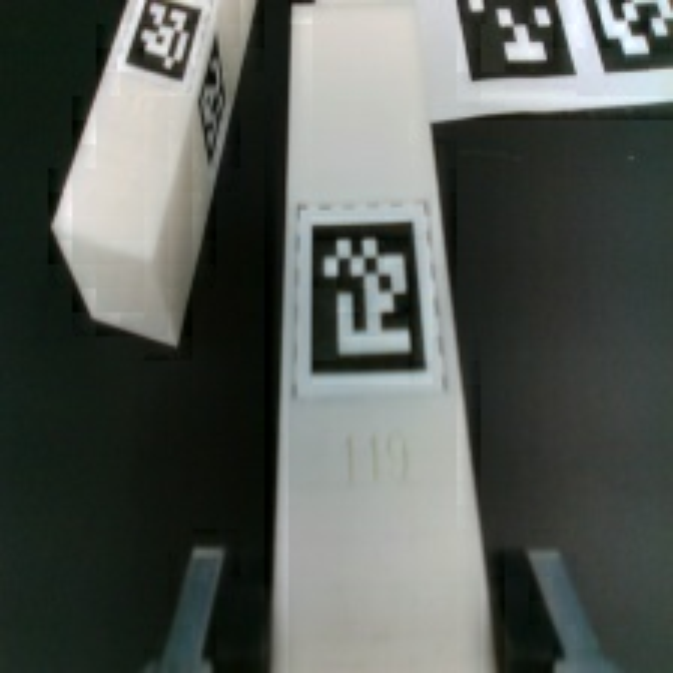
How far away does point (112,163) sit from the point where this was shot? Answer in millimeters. Measured from the camera, point (112,163) is 142mm away.
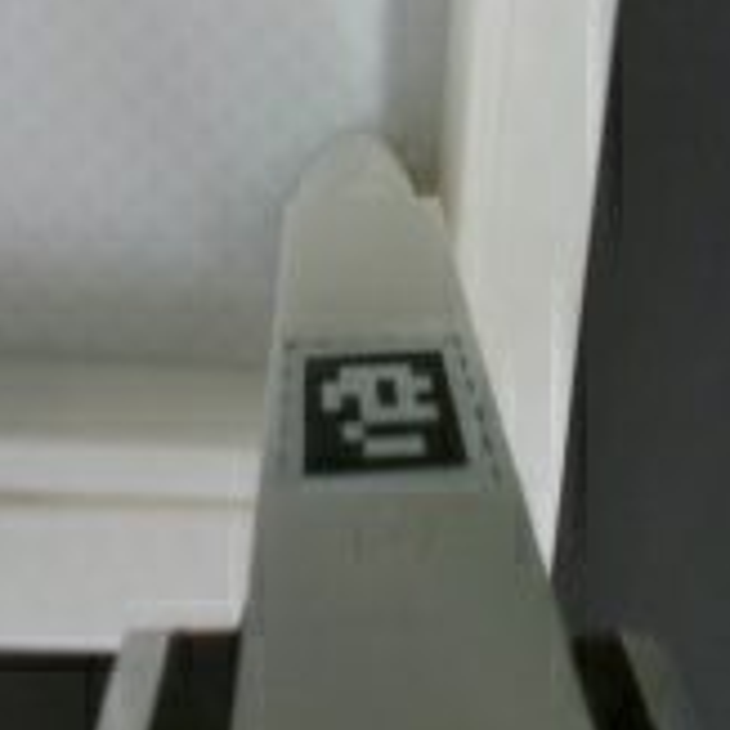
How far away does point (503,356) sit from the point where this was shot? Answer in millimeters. Measured from the camera, point (503,356) is 151mm away.
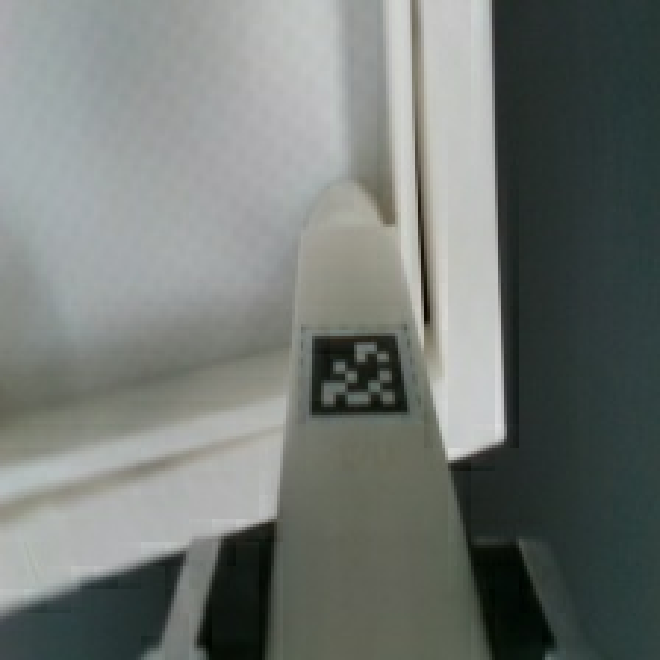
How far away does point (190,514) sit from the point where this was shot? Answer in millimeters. Measured from the camera, point (190,514) is 177mm away.
